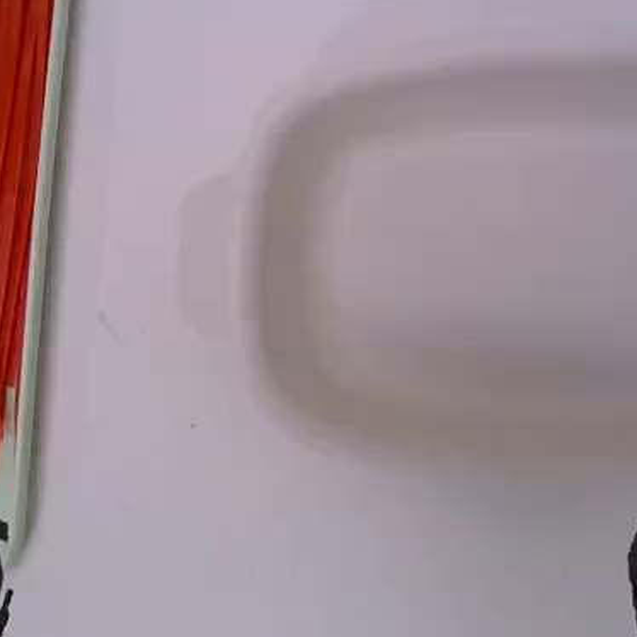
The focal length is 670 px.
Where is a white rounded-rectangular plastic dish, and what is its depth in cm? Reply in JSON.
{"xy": [288, 276], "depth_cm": 26.5}
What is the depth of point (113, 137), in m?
0.306
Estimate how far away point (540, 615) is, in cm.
24.8
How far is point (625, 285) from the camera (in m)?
0.243
